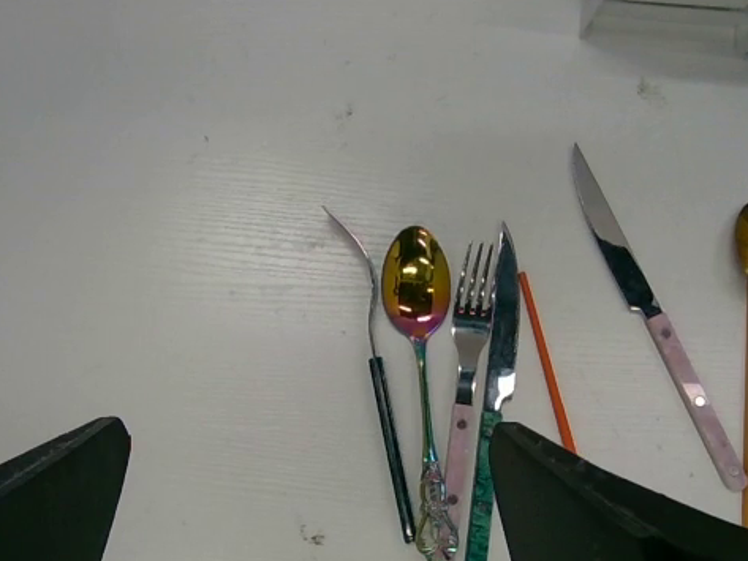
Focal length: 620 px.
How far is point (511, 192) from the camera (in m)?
0.395
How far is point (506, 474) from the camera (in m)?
0.137
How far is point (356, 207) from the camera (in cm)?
40.0
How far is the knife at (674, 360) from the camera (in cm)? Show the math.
Actual span ≈ 22.3 cm
Edge pixels: (572, 166), (741, 488)
Span in the image = √((741 − 572)² + (488 − 166)²) = 364 px
Depth = focal length × actual span ÷ span in the image = 620 × 22.3 ÷ 364 = 38.0 cm
